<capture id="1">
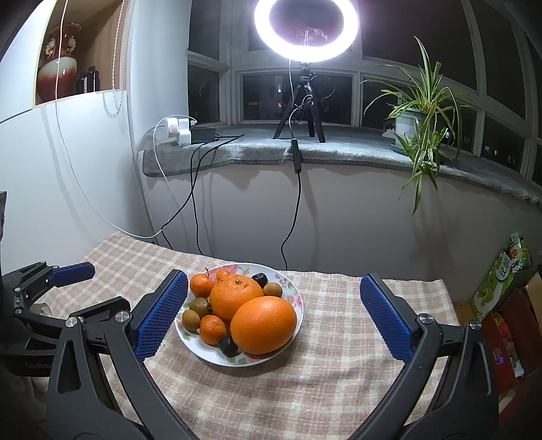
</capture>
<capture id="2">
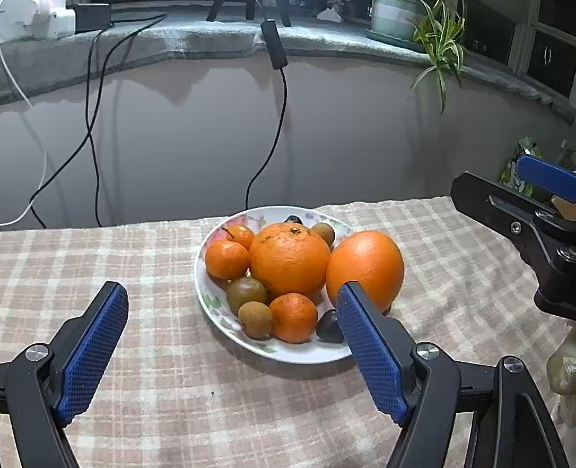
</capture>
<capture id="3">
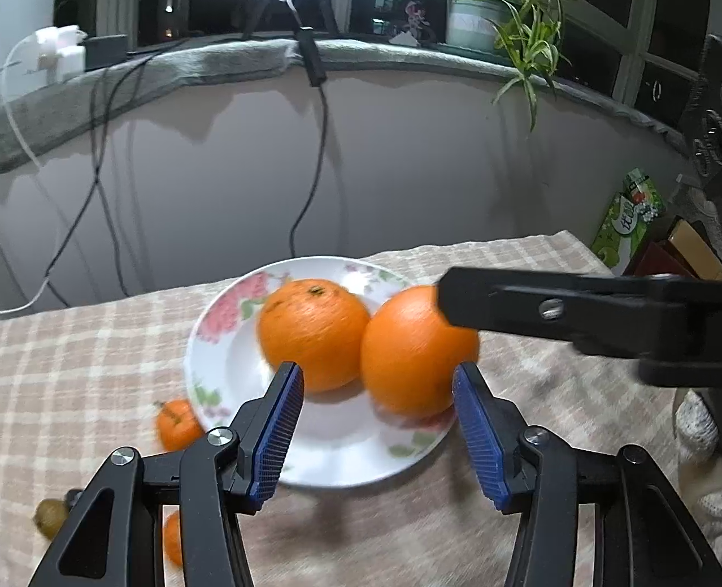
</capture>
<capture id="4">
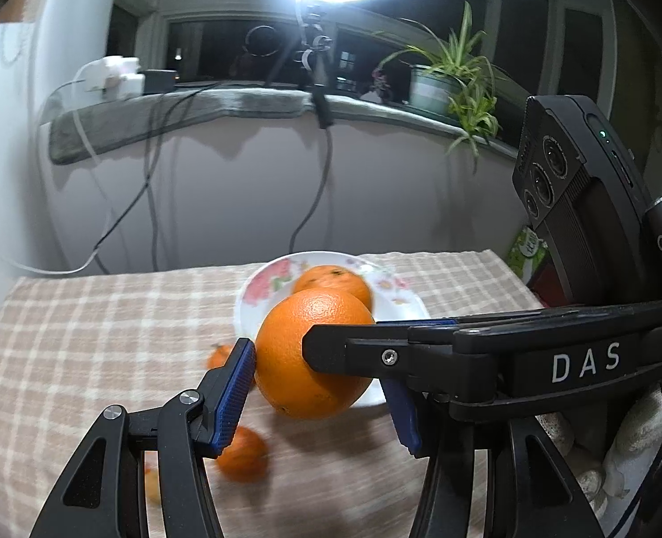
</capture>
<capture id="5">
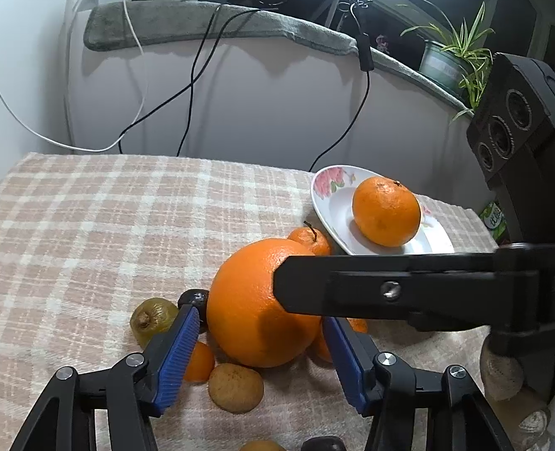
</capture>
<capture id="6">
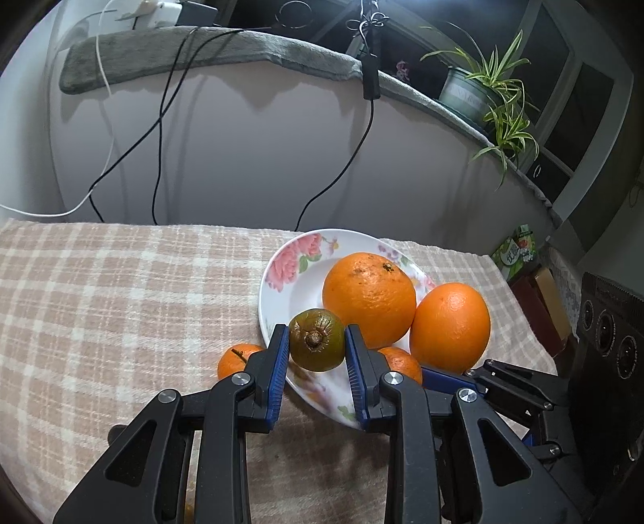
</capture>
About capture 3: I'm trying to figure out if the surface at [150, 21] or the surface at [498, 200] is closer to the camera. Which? The nearer to the camera, of the surface at [150, 21] and the surface at [498, 200], is the surface at [498, 200].
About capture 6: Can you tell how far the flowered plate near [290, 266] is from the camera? The picture puts the flowered plate near [290, 266] at a depth of 7.6 inches.
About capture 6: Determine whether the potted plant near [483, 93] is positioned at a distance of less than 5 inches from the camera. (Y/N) N
